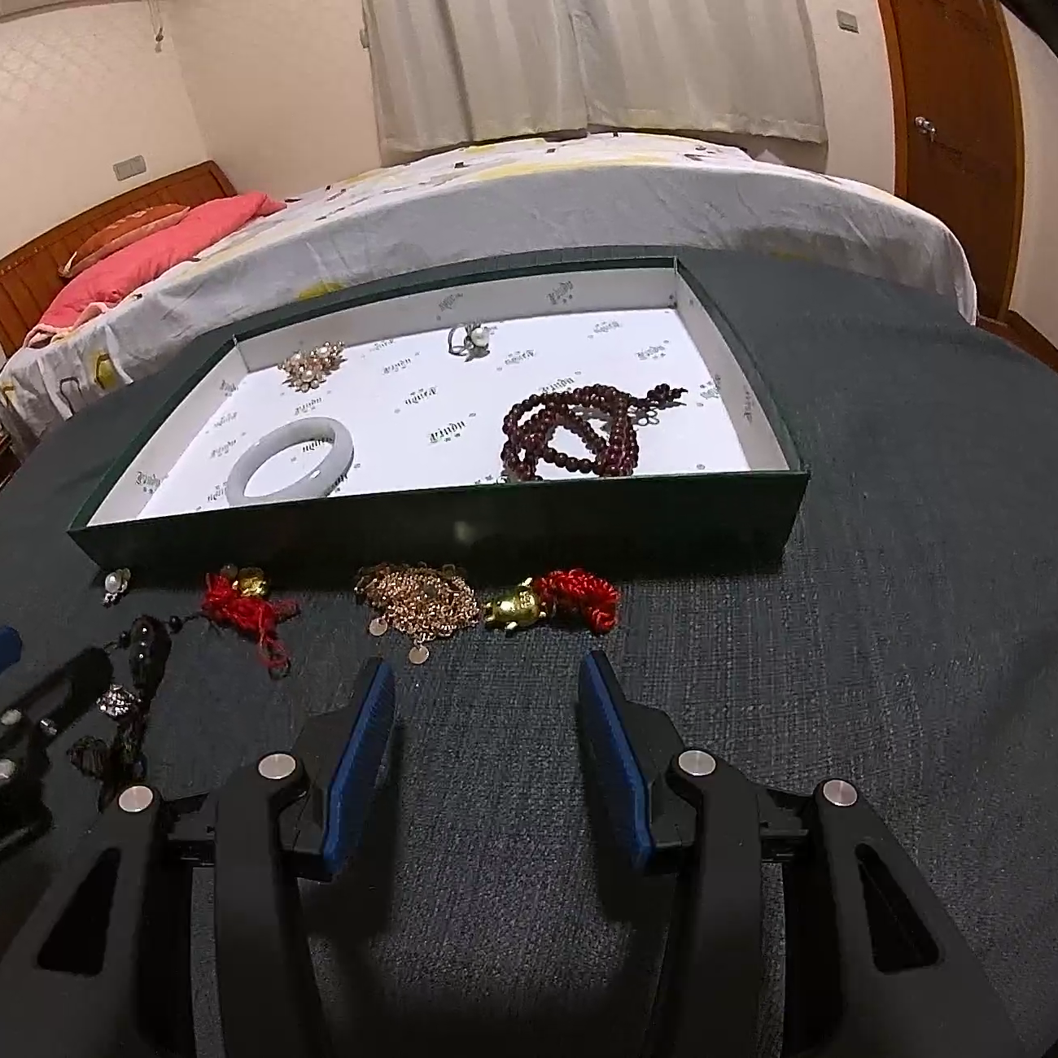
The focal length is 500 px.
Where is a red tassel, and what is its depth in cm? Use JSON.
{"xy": [568, 589], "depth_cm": 14.4}
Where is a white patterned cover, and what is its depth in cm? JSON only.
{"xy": [631, 189], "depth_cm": 41.7}
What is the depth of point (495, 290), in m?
0.29
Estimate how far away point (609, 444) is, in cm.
19.0
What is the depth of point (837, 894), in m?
0.04
